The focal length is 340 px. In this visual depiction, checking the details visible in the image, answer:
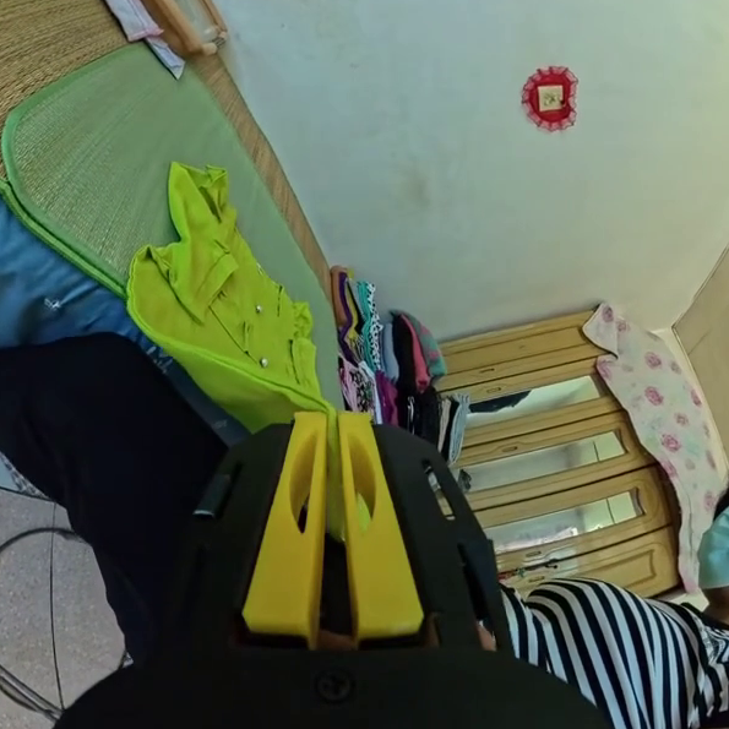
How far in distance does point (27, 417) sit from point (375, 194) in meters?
1.520

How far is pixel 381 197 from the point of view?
4.917 feet

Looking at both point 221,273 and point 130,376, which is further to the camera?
point 221,273

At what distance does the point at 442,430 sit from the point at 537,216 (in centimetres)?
124.9

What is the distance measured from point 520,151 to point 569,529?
2.016 metres

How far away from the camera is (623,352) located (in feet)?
6.716

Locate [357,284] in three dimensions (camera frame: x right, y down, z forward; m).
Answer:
(-0.033, -0.402, 1.716)

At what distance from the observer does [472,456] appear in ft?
6.647

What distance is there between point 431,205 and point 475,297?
78.1 centimetres

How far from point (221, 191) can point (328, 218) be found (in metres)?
1.009

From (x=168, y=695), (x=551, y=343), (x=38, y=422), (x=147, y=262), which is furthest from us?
(x=551, y=343)

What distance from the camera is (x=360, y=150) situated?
4.209 feet

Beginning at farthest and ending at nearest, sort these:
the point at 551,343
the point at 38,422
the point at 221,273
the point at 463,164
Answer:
the point at 551,343
the point at 463,164
the point at 221,273
the point at 38,422

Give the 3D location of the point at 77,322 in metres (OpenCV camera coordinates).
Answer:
(-0.356, -0.069, 0.340)

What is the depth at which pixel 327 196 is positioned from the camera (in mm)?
1454

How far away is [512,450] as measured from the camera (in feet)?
6.480

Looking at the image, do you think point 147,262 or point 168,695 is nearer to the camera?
point 168,695

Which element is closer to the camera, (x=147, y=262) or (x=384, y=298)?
(x=147, y=262)

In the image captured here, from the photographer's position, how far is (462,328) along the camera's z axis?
2.428 metres

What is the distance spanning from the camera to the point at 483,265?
6.306 ft

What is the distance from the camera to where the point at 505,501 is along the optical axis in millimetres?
1847

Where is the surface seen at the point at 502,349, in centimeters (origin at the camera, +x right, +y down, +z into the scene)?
(96.2, -12.6, 231.0)

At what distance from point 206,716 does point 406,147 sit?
160.2 cm
